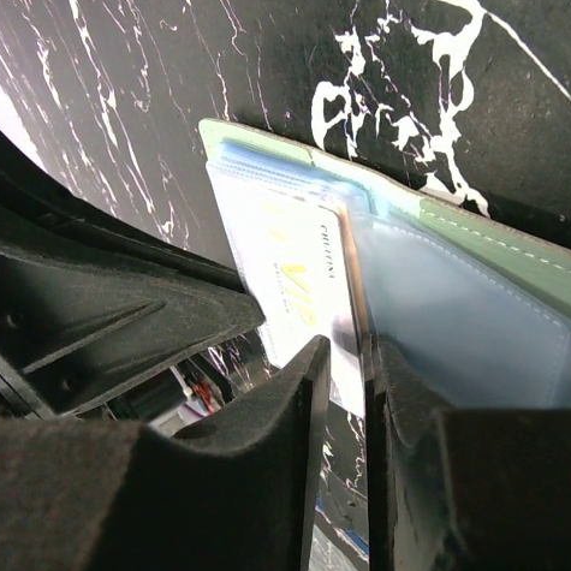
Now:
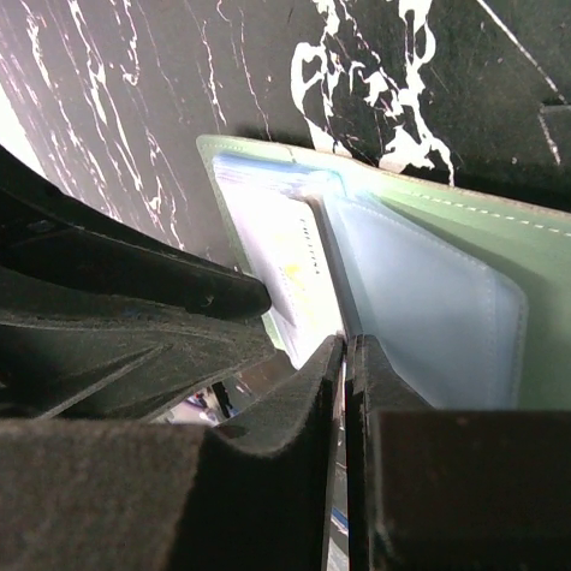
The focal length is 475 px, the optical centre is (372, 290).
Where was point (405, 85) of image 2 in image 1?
[438, 132]
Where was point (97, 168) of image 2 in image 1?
[109, 189]
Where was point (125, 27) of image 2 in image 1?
[136, 55]
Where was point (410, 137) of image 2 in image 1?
[443, 185]
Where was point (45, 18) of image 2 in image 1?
[54, 42]
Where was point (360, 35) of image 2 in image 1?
[388, 77]
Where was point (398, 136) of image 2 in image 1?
[429, 183]
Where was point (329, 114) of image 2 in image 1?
[353, 155]
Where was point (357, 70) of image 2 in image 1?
[385, 113]
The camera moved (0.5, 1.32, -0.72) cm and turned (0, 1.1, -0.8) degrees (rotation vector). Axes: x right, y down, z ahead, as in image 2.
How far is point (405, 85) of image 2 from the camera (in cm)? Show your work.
Same point in image 1: (438, 132)
Lens distortion: small
Corrected for the turn = (438, 132) rotated by (0, -1.1, 0.8) degrees = (431, 133)
Shift in y = 133 − 85 = 48 px
Pixels from centre = 133 − 290 = -157 px
Depth = (focal length × move down − pixels from centre × move ahead) ÷ shift = (475 × 1.32 − (-157) × (-0.72)) ÷ 48 = (627 − 113.04) ÷ 48 = 513.96 ÷ 48 = 10.7 cm
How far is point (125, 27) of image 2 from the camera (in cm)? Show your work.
Same point in image 1: (136, 55)
Lens distortion: small
Corrected for the turn = (136, 55) rotated by (0, -1.1, 0.8) degrees = (128, 49)
Shift in y = 49 − 27 = 22 px
Pixels from centre = 49 − 290 = -241 px
Depth = (focal length × move down − pixels from centre × move ahead) ÷ shift = (475 × 1.32 − (-241) × (-0.72)) ÷ 22 = (627 − 173.52) ÷ 22 = 453.48 ÷ 22 = 20.6 cm
